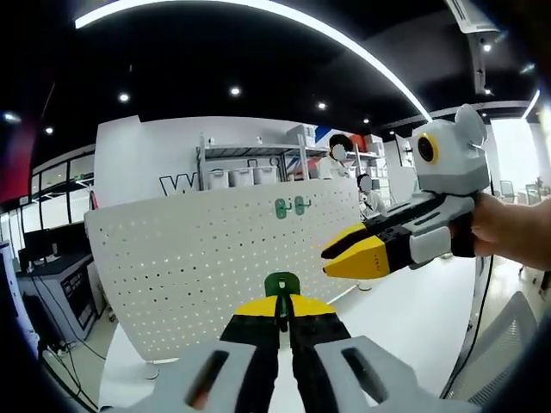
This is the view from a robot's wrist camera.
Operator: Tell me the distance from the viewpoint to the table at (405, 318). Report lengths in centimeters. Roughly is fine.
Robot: 33 centimeters
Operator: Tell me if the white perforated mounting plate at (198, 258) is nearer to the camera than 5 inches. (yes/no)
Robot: no
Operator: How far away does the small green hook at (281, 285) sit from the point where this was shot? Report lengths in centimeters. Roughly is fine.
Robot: 11 centimeters
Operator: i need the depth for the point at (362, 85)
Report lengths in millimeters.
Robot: 2469 millimeters
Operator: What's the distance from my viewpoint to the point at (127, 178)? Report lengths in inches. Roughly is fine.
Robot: 74 inches
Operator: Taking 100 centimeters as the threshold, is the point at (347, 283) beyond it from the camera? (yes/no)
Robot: no
